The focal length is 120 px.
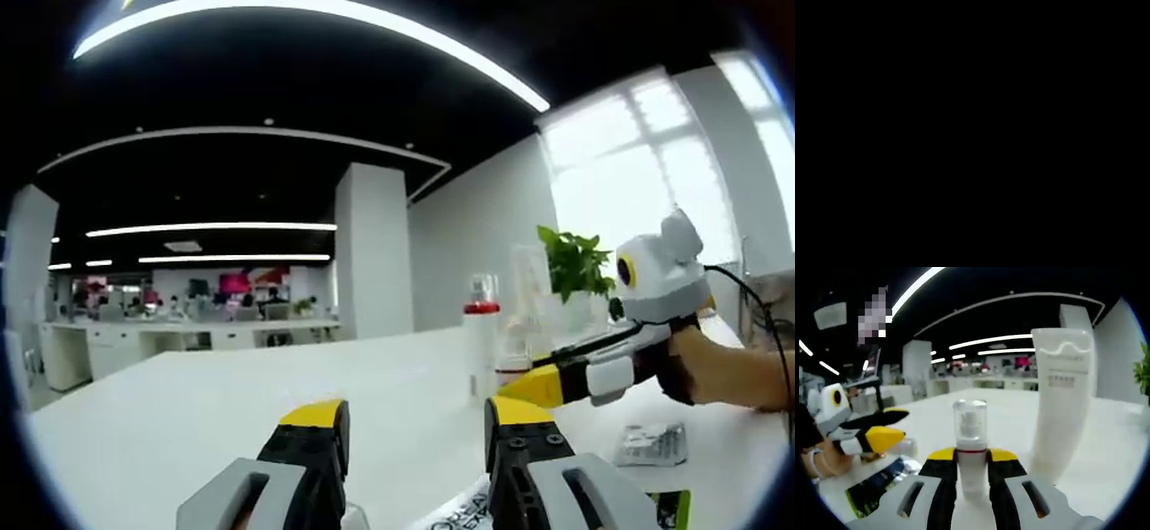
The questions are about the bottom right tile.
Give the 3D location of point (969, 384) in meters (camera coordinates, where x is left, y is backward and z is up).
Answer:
(0.106, -2.798, 0.328)

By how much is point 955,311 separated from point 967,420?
11.257 ft

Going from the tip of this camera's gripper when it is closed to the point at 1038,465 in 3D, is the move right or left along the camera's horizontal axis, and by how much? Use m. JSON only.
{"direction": "right", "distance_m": 0.055}

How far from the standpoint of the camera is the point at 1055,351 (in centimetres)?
7.3

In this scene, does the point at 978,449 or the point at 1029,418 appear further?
the point at 1029,418

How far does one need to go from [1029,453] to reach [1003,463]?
0.16 meters

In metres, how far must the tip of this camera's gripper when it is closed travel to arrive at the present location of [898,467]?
0.16

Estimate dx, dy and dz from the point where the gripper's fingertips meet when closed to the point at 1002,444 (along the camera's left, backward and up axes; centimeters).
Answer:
(-5.4, -11.5, -5.0)

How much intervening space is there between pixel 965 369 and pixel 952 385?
1.68 m

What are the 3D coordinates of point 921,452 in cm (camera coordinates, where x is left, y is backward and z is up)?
(11.0, -21.0, -11.5)

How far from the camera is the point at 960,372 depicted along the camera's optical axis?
452.5 centimetres

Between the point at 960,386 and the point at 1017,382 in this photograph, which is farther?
the point at 960,386

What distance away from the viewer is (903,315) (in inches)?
90.19

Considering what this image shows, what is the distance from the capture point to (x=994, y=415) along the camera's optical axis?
1.387ft

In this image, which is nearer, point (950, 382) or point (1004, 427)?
point (1004, 427)

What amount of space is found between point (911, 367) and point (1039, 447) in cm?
453.6

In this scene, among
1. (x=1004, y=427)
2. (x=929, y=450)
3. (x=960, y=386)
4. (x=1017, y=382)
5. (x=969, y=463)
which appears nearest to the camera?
(x=969, y=463)

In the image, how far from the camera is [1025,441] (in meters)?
0.24

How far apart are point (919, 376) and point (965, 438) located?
14.633 feet

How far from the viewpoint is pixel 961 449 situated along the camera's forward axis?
9.4cm

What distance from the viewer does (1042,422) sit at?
9.1cm

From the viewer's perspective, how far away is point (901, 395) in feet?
5.88

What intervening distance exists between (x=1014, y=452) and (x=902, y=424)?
14.21 inches

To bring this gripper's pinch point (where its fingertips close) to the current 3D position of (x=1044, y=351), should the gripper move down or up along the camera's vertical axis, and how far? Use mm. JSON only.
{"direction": "up", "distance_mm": 95}

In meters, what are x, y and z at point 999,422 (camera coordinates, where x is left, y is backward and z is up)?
(-0.085, -0.364, -0.078)

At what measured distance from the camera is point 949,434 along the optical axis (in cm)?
29.5

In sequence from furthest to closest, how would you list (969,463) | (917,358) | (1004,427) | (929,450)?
(917,358) > (1004,427) > (929,450) > (969,463)
